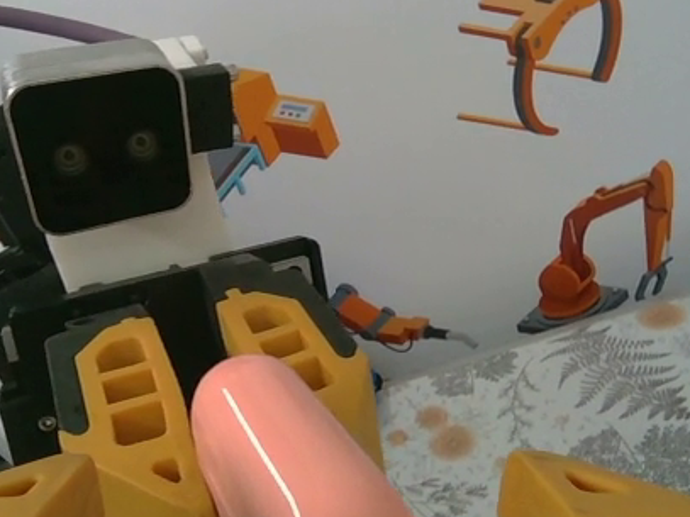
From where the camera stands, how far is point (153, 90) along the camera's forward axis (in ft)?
0.52

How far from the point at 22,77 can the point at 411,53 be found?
1.735 ft

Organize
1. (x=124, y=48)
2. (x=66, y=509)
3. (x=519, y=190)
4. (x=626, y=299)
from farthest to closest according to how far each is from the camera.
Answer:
1. (x=626, y=299)
2. (x=519, y=190)
3. (x=124, y=48)
4. (x=66, y=509)

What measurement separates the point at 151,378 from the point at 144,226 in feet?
0.17

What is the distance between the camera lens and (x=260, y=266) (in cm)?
18.4

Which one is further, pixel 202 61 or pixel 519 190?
pixel 519 190

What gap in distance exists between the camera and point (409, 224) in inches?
28.03

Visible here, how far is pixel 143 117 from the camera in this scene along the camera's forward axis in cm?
16.2

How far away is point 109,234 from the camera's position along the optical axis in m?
0.18

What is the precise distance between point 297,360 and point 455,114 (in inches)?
21.74

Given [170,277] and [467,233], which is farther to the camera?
[467,233]

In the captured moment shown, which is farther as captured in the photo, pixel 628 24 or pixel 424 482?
pixel 628 24

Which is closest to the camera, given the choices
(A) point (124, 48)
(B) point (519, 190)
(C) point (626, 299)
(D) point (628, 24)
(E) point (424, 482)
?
(A) point (124, 48)

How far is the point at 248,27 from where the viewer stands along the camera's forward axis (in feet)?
2.00

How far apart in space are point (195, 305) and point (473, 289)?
59.6 centimetres

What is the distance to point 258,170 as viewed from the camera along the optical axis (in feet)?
2.21

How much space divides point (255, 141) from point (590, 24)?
0.34m

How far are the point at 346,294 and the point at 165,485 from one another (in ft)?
2.05

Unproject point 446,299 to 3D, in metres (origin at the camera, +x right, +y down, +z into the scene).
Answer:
(0.112, 0.045, 0.755)

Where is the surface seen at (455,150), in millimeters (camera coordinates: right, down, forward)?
(110, -110, 680)

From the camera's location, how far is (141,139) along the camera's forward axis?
0.539 ft

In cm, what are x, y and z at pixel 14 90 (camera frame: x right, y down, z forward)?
(-7.4, -3.8, 14.4)

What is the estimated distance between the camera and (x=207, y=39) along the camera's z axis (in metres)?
0.61
